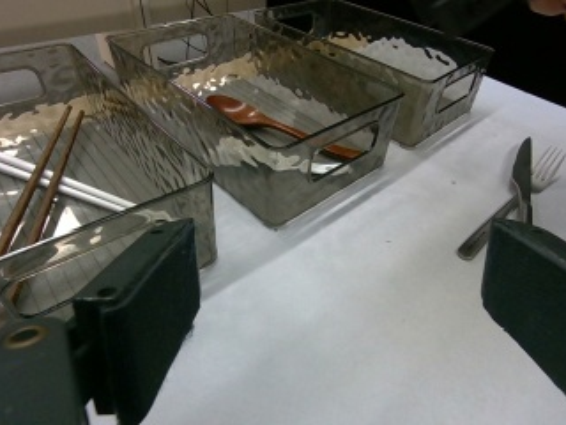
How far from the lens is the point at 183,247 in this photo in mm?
90

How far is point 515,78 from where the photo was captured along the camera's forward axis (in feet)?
2.52

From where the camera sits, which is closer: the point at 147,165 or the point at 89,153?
the point at 147,165

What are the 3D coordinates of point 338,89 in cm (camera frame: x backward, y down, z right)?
(-38.5, -12.4, 5.7)

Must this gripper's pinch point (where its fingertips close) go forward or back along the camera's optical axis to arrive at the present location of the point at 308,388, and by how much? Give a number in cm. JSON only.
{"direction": "forward", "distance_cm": 10.4}

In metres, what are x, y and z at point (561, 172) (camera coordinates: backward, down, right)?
(-0.385, -0.042, 0.296)

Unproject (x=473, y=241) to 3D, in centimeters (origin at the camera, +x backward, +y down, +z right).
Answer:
(-30.2, 2.4, 15.5)

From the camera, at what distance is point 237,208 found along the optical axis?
1.065 ft

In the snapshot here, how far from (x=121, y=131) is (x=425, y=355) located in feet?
1.01

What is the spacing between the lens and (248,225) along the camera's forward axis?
310mm

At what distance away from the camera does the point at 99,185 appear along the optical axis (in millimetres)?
335

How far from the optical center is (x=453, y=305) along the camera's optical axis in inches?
10.24

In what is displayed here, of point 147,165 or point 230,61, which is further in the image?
point 230,61

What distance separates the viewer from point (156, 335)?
0.253ft

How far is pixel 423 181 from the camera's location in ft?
1.19

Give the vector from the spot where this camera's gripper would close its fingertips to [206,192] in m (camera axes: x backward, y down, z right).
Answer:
(-0.120, -0.020, -0.063)

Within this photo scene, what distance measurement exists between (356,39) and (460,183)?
0.31 meters

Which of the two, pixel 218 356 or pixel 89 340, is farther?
pixel 218 356

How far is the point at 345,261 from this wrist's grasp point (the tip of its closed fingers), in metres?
0.18

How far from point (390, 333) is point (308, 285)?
6.3cm

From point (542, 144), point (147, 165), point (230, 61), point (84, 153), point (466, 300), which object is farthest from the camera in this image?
point (230, 61)

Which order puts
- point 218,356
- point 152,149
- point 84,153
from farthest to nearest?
point 84,153 > point 152,149 > point 218,356

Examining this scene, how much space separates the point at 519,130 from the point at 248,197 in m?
0.35

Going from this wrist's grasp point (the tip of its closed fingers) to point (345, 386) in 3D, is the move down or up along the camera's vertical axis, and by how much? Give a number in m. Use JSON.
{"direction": "down", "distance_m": 0.093}

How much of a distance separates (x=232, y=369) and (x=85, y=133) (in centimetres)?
29.0

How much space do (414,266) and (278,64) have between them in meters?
0.28

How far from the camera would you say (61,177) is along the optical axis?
32.7 cm
